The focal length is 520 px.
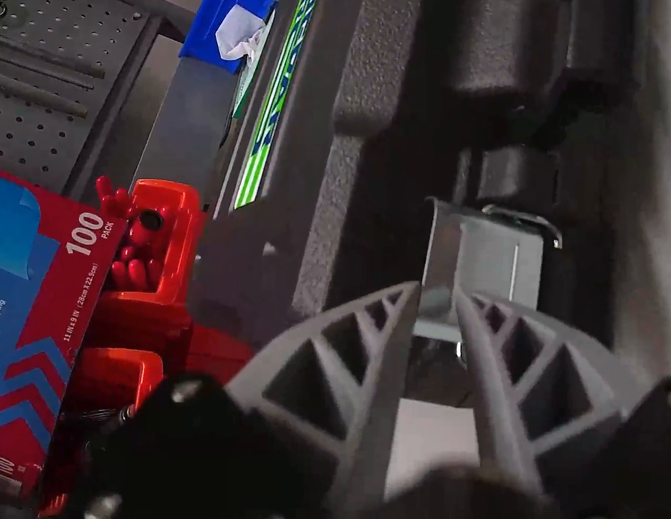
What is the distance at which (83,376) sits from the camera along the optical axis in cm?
36.6

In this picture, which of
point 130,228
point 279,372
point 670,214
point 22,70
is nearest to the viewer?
point 279,372

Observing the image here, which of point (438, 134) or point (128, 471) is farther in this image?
point (438, 134)

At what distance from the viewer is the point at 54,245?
0.37 metres

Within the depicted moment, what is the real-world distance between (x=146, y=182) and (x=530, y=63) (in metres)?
0.37

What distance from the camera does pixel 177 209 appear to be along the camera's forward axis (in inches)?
16.80

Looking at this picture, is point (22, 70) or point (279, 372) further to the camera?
point (22, 70)

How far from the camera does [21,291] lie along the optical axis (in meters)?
0.34

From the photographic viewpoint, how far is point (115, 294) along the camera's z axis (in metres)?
0.38

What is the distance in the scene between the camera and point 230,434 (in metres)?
0.08

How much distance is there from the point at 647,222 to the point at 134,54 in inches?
28.27

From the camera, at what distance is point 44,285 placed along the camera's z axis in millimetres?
351

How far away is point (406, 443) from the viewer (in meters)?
0.27

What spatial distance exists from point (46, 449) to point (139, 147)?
44.0 cm

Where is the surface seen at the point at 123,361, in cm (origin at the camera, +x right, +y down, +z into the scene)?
(-13.7, 6.7, 36.0)

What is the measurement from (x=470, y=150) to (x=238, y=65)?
0.65m

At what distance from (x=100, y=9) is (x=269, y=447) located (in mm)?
808

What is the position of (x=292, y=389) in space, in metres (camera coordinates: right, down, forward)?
(-0.008, 0.023, 0.096)

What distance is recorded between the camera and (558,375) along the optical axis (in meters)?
0.09

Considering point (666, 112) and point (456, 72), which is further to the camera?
point (666, 112)

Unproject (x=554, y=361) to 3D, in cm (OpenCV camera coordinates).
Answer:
(3.9, 2.0, 9.3)

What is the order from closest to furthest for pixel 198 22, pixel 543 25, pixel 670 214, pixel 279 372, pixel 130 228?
pixel 279 372, pixel 543 25, pixel 670 214, pixel 130 228, pixel 198 22

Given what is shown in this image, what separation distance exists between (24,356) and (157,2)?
62.5cm
